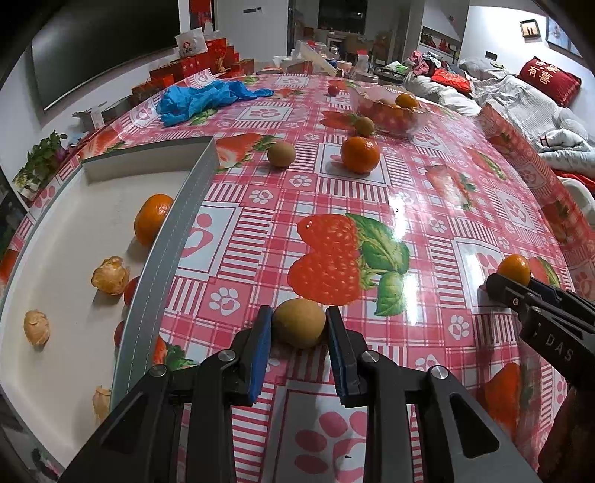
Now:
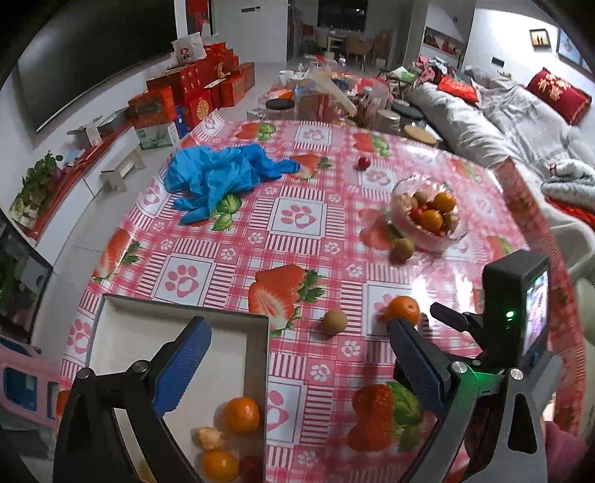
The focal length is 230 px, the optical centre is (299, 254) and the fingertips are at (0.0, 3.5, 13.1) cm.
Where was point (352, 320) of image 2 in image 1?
[305, 162]
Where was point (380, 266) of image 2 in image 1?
[339, 136]
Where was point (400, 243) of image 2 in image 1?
[359, 121]
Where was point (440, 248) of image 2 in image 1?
[406, 134]
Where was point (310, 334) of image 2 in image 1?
[257, 169]
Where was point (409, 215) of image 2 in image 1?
[371, 106]
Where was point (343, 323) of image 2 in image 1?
[292, 157]
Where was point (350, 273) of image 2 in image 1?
[307, 137]
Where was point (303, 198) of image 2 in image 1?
[272, 106]
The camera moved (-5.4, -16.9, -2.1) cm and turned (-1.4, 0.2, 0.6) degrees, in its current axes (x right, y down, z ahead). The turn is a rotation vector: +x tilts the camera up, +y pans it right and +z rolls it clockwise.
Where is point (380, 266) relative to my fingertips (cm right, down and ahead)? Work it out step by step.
In image 1: (339, 136)
Lens distortion: too large to triangulate
Estimated depth ~ 27.5 cm
Right of the camera ~ 10.1 cm
Down from the camera ~ 1.6 cm
From the fingertips = (right, down, depth) - fingertips = (10.1, 1.6, 27.5) - (0.0, 3.5, 13.1) = (10.1, -1.9, 14.4) cm
If I closed now, would that point be between the fingertips? no
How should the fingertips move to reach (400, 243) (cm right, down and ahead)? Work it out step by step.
In image 1: (359, 121)
Lens distortion: too large to triangulate
Estimated depth ~ 27.1 cm
Right of the camera ~ 12.8 cm
Down from the camera ~ -1.3 cm
From the fingertips = (right, down, depth) - fingertips = (12.8, -1.3, 27.1) - (0.0, 3.5, 13.1) = (12.8, -4.8, 14.0) cm
If I closed now, would that point be between the fingertips? no
